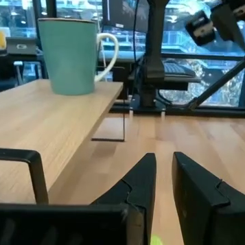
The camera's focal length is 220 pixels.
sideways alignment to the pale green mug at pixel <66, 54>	Left 13.7 cm
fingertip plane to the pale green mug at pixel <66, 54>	27.6 cm
